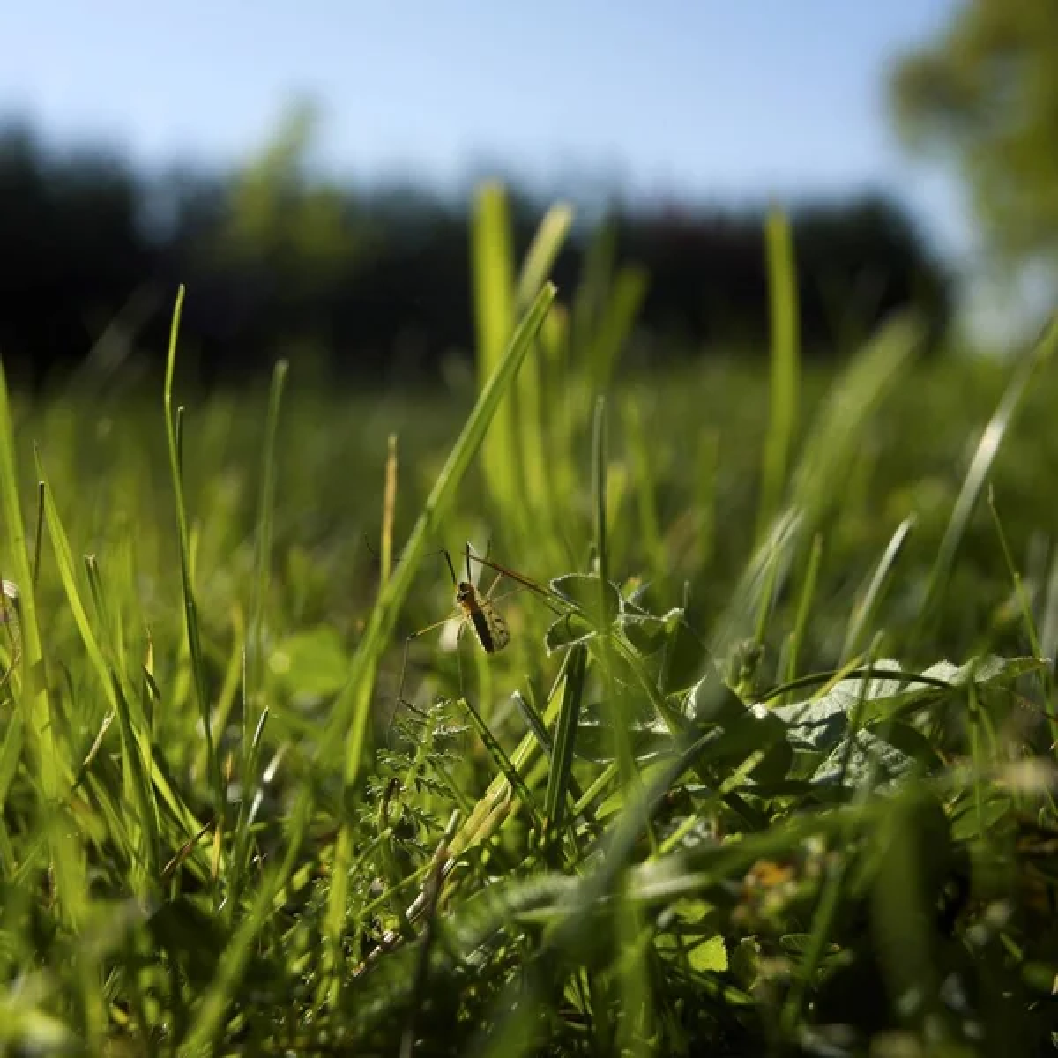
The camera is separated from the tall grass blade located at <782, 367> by 54.2 centimeters.
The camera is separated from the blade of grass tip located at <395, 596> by 32.3 centimeters.
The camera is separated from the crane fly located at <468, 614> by 37.5 centimeters.
